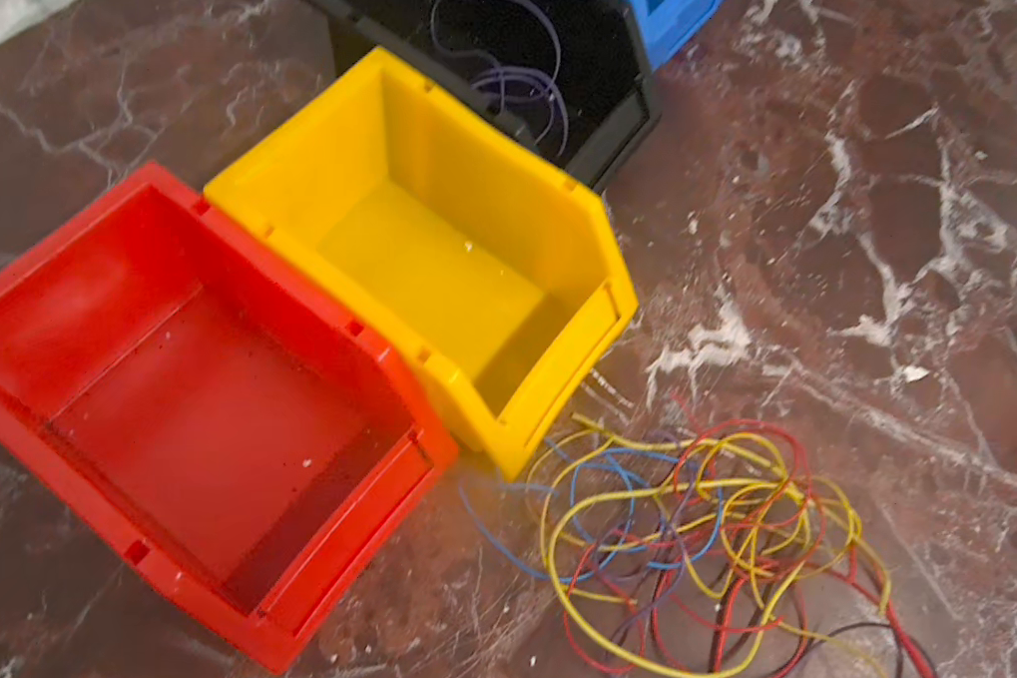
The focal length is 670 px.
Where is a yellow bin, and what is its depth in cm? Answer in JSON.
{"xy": [454, 239], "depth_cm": 40.1}
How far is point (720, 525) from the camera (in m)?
0.337
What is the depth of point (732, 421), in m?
0.382
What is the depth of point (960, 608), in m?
0.358
